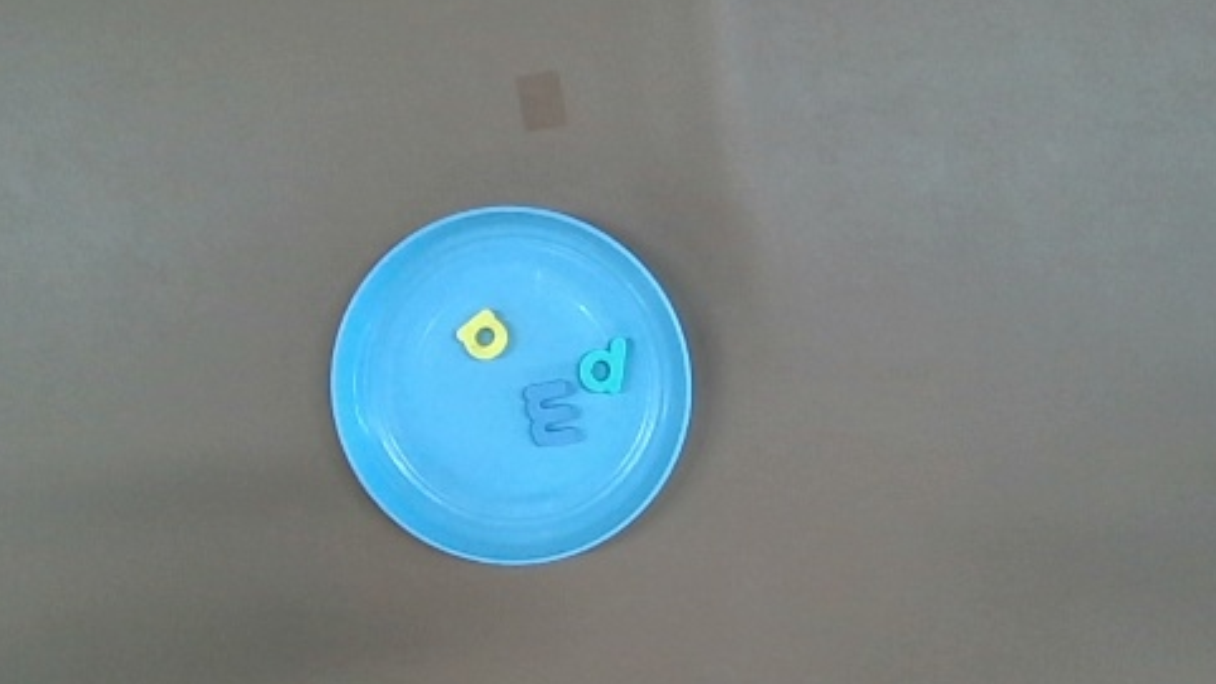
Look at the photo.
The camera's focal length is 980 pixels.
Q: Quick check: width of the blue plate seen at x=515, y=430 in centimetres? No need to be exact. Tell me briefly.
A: About 20 cm.
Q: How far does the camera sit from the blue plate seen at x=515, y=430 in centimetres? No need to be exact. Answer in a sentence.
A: That's 56 cm.
